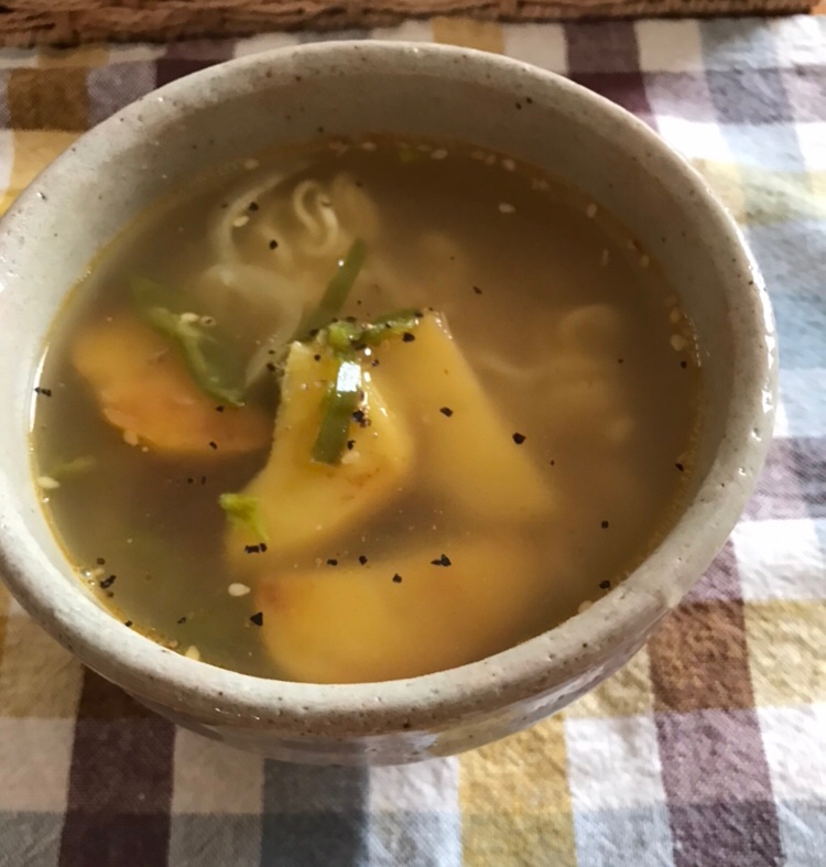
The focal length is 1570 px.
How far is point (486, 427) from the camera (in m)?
0.25
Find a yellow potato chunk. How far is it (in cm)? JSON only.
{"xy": [399, 613], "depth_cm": 22.9}
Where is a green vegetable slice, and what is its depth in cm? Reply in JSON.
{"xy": [192, 342], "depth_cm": 25.7}
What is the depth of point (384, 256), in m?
0.27
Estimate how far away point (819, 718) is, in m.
0.24
